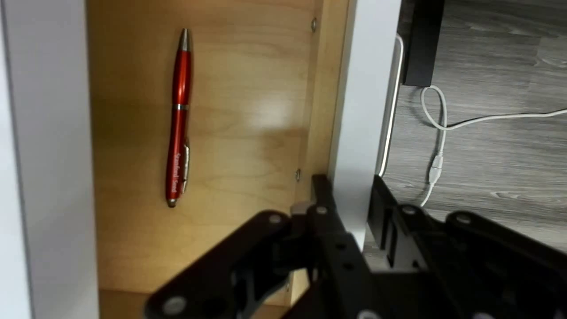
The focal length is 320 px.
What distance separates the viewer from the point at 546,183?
1.009 metres

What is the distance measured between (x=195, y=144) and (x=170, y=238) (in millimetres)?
81

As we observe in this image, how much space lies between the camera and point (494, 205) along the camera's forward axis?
1018mm

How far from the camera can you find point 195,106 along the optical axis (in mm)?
245

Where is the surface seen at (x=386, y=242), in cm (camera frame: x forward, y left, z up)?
(13.6, -4.2, -3.4)

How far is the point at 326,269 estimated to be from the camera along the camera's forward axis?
0.089 m

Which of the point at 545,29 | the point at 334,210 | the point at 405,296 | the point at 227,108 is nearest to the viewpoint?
the point at 405,296

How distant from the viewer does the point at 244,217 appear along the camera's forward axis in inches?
10.40

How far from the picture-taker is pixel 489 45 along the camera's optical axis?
915 millimetres

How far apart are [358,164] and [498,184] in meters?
1.047

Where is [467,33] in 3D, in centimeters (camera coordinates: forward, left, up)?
(90.5, -50.5, 35.4)

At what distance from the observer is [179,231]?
0.264 metres

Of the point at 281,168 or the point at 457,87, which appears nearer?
the point at 281,168

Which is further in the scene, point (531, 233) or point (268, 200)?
point (531, 233)

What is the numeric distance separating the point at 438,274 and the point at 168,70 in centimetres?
21.6

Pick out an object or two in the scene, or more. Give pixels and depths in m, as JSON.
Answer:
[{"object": "glossy red pen", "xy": [180, 115], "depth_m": 0.240}]

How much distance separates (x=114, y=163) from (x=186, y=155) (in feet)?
0.181

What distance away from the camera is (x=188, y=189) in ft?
0.846
